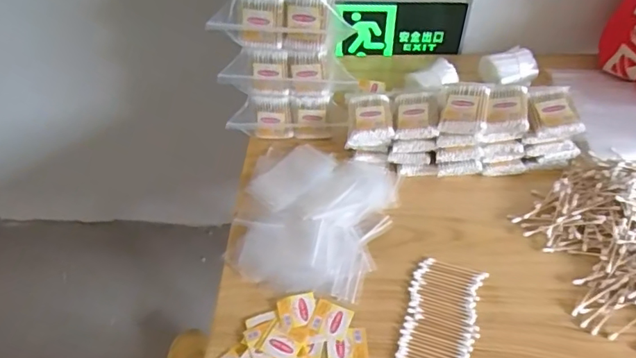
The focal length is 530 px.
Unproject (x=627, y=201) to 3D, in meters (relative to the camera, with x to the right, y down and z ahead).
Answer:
(0.362, 0.026, 0.616)

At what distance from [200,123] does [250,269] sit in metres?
1.025

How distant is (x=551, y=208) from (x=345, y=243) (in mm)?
261

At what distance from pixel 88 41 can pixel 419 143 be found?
0.953 m

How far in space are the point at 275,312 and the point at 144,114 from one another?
3.433ft

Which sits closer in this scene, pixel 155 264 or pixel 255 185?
pixel 255 185

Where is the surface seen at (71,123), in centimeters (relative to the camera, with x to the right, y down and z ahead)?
(-63.8, -14.3, 136.5)

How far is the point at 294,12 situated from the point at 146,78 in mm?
909

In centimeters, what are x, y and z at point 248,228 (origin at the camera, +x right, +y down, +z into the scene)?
(-8.7, 6.2, 66.0)

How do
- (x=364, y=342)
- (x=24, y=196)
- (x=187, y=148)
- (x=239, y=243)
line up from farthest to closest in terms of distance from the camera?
1. (x=187, y=148)
2. (x=24, y=196)
3. (x=239, y=243)
4. (x=364, y=342)

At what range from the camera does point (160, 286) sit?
1190 millimetres

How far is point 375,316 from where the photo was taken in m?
0.586

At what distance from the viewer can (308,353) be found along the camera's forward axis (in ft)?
1.835

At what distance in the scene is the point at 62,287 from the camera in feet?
3.859

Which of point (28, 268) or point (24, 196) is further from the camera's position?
point (24, 196)

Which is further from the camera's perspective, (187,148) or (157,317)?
(187,148)

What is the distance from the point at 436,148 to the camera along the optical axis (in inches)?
26.98

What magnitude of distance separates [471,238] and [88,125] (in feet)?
3.673

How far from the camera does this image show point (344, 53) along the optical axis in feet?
2.951

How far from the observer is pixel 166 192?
63.36 inches

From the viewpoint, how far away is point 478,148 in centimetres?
67.9

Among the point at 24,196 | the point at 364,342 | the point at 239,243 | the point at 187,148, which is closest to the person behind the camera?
the point at 364,342

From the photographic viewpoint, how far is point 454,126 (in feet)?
2.198
